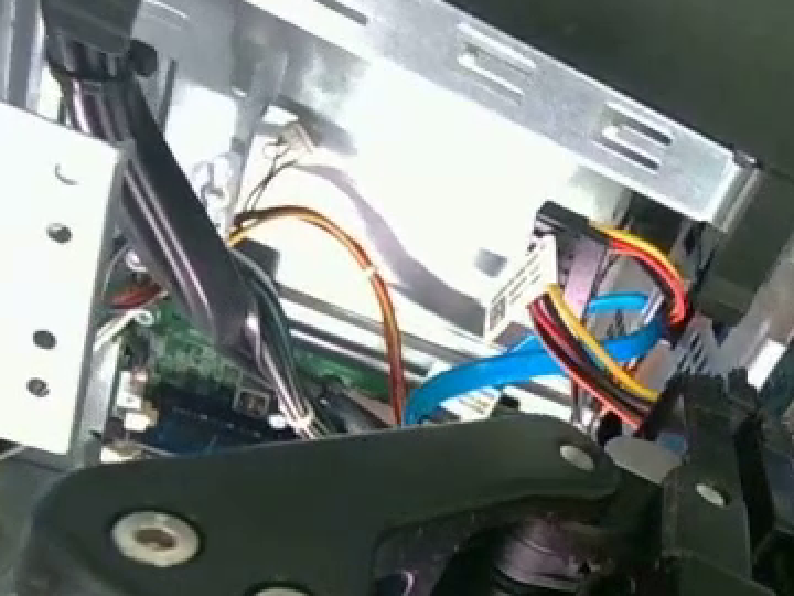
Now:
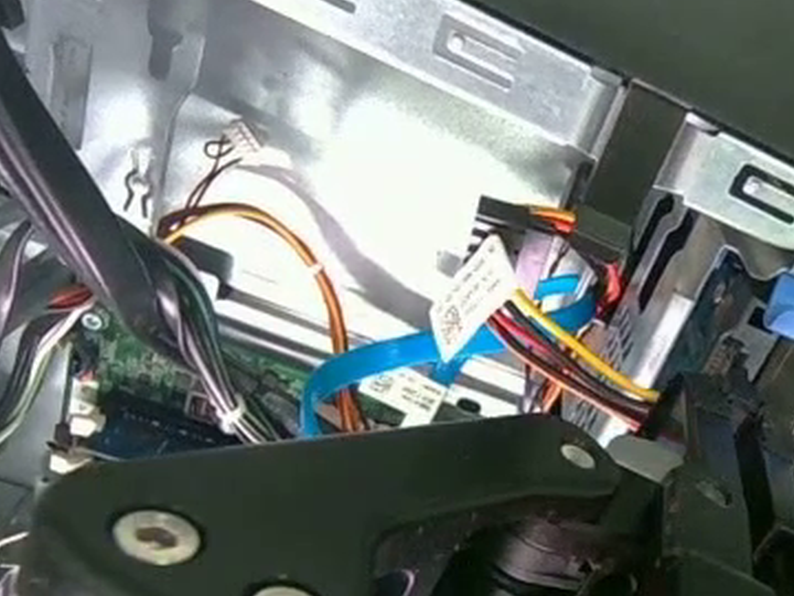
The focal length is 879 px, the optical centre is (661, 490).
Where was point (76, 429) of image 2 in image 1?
[130, 424]
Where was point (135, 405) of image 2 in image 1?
[182, 398]
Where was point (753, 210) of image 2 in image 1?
out of view
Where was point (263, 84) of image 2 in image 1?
[322, 88]
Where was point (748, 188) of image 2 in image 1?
out of view
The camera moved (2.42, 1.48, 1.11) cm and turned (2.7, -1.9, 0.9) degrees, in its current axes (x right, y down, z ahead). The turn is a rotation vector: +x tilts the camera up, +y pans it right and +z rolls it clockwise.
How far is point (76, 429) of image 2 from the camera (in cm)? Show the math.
In image 1: (130, 424)
Lens distortion: too large to triangulate
Estimated depth ≈ 28.6 cm
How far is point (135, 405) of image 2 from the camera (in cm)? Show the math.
In image 1: (182, 398)
Lens distortion: small
With the camera's turn undone = (182, 398) rotated by (-2.7, 1.9, -0.9) degrees = (220, 448)
Parallax in x = 220 - 135 = 85 px
Pixels from centre = 220 - 661 = -441 px
Depth = (focal length · move right - pixels from centre · move ahead) / parallax = (879 · 2.42 - (-441) · 1.11) / 85 = (2127.18 - (-489.51)) / 85 = 2616.69 / 85 = 30.8 cm
